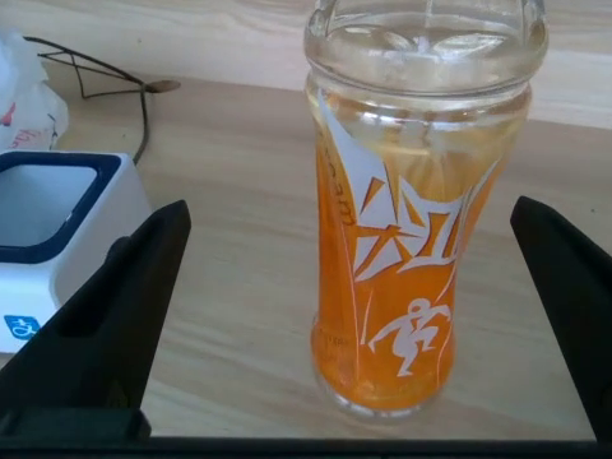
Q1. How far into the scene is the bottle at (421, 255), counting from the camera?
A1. Approximately 5.1 in.

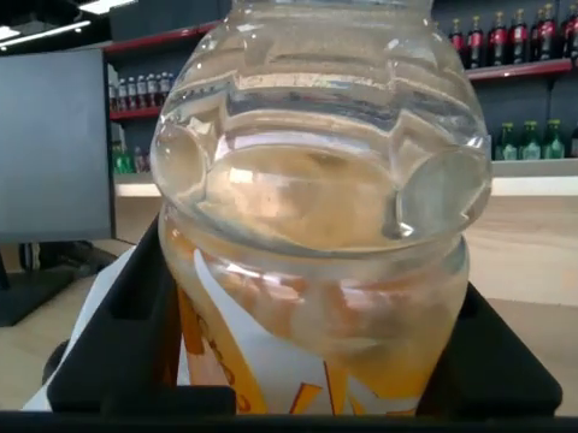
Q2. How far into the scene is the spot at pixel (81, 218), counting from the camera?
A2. Approximately 22.3 in.

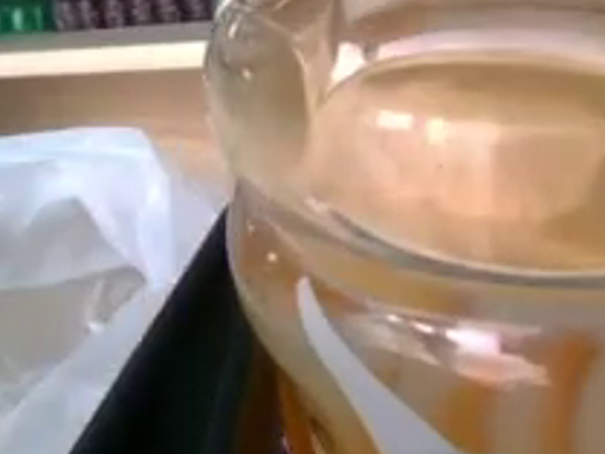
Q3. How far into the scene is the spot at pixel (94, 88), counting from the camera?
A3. Approximately 33.0 in.

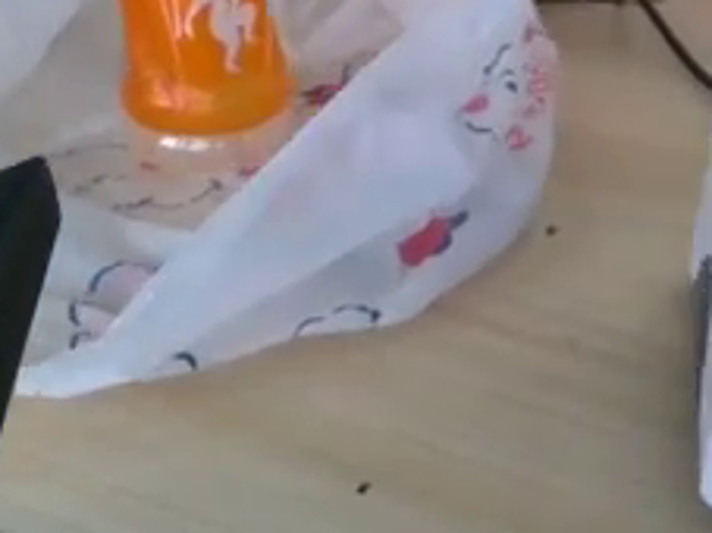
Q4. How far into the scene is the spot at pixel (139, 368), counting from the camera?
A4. Approximately 11.0 in.

